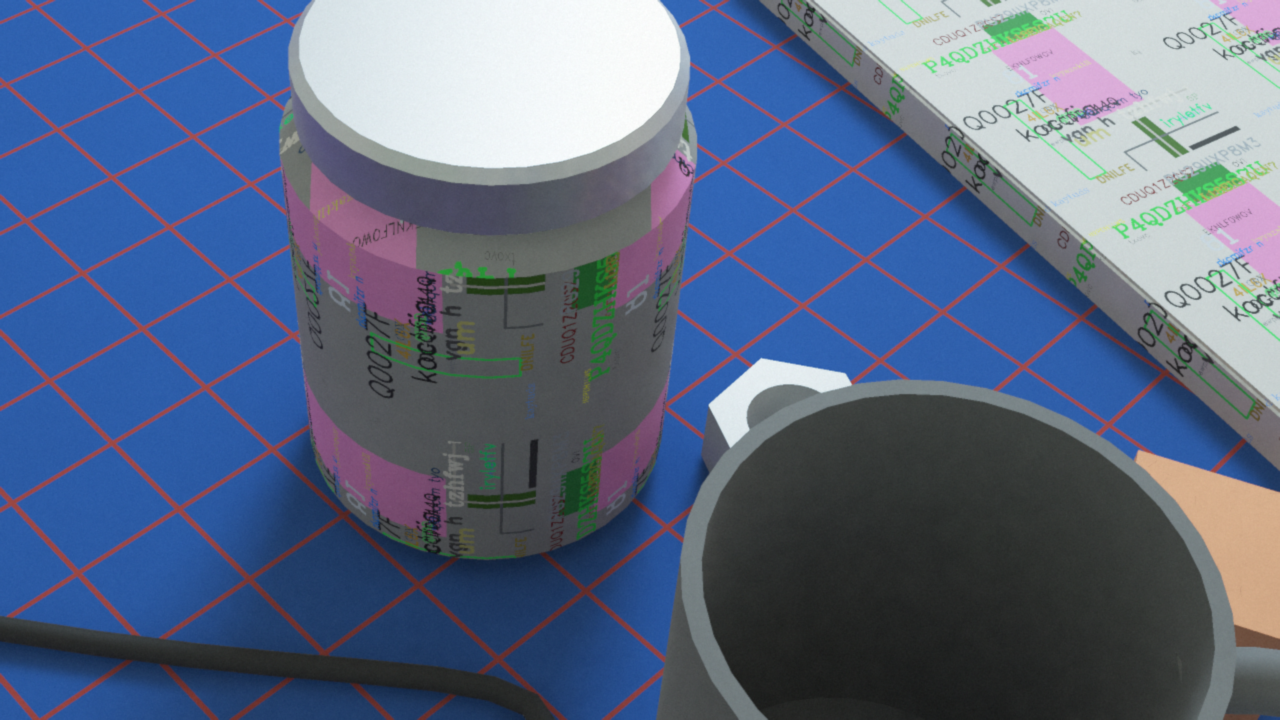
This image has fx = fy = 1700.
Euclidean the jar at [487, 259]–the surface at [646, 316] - 4.0 centimetres
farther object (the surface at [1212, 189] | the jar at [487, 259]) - the surface at [1212, 189]
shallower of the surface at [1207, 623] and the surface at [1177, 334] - the surface at [1207, 623]
